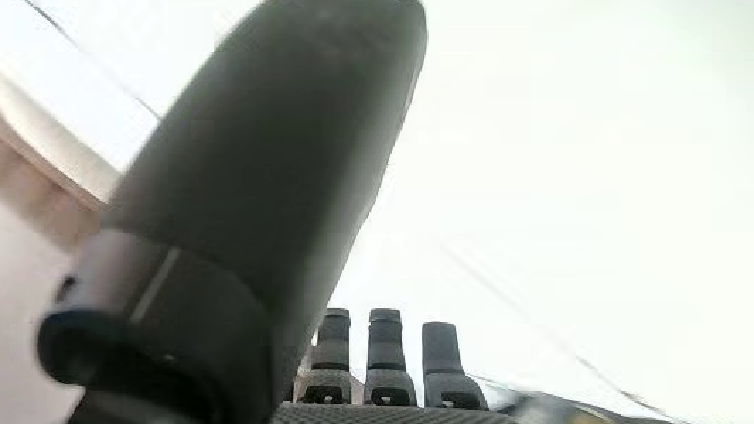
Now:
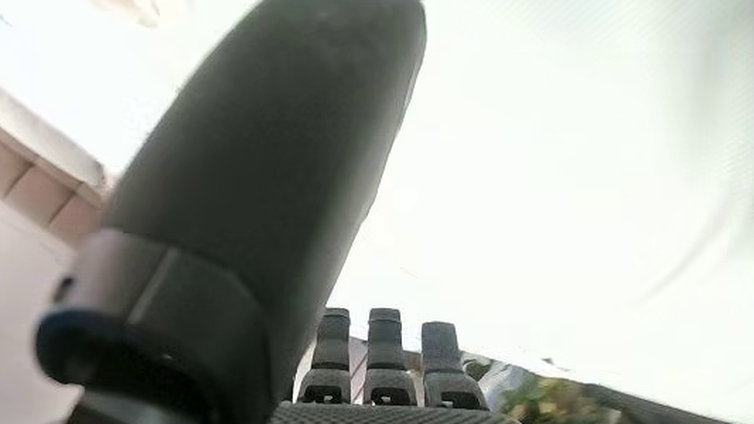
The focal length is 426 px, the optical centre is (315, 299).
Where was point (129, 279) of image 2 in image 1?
on the gripper
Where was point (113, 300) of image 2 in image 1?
on the gripper
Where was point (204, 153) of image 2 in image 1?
on the gripper
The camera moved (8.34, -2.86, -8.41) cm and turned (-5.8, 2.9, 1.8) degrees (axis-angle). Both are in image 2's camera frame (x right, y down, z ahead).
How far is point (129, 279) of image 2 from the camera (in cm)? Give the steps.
Match in image 1: it moves with the camera, so can't triangulate
Depth ≈ 5.2 cm
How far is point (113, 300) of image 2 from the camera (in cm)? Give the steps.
Match in image 1: it moves with the camera, so can't triangulate
Depth ≈ 5.1 cm
